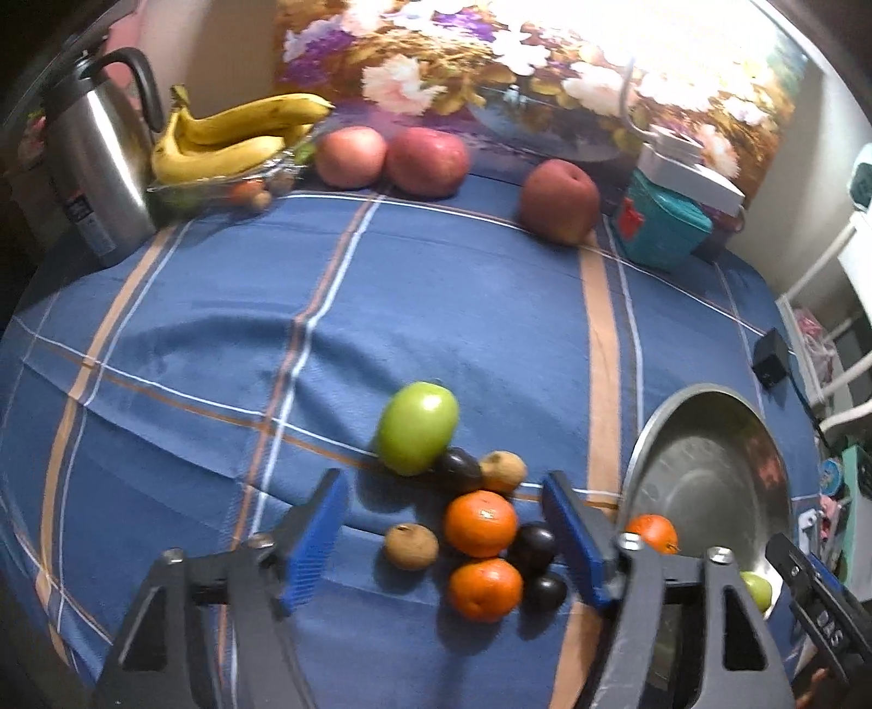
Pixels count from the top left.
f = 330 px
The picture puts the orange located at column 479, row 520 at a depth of fifteen centimetres.
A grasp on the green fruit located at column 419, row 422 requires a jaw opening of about four centimetres.
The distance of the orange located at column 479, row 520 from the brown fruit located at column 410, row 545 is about four centimetres.
